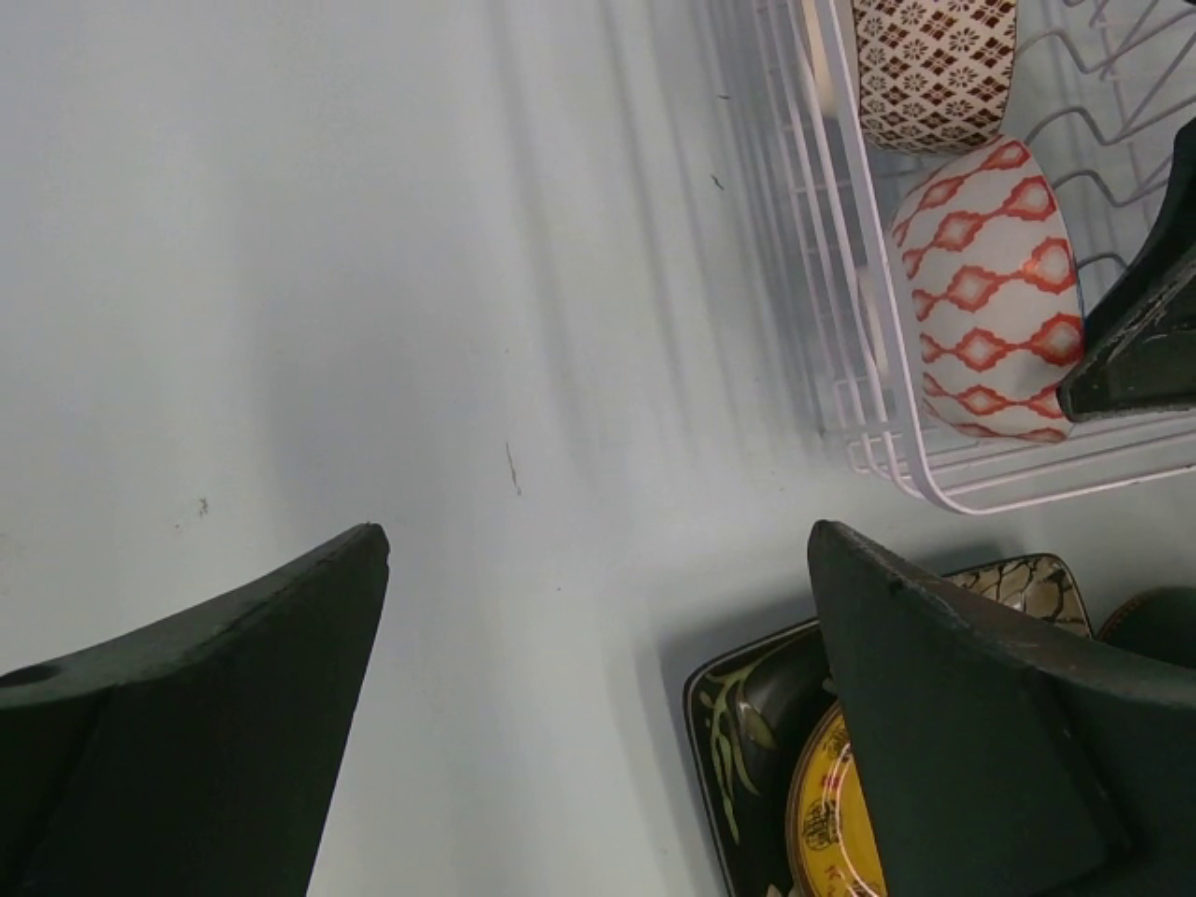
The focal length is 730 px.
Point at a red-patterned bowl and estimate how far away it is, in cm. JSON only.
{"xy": [978, 234], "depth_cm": 24.8}
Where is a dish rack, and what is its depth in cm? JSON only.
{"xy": [1103, 94], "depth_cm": 38.1}
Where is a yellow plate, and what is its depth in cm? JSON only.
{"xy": [828, 830], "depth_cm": 33.8}
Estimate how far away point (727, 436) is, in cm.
35.8
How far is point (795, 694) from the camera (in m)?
0.341
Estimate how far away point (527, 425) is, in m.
0.349
